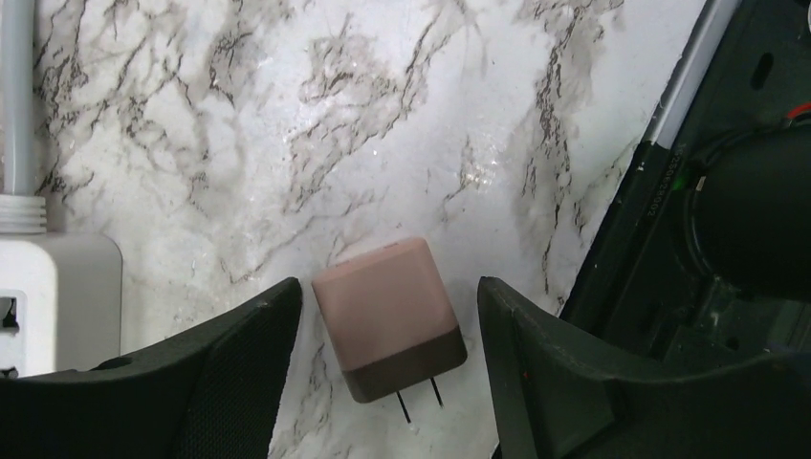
Which way, leftward or rightward in the camera's view, must the pink plug adapter be slid to knock into the white power strip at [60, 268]?
A. leftward
B. rightward
Answer: A
After turning the image a quarter turn clockwise, would the pink plug adapter sit below or above the white power strip?
A. below
B. above
Answer: A
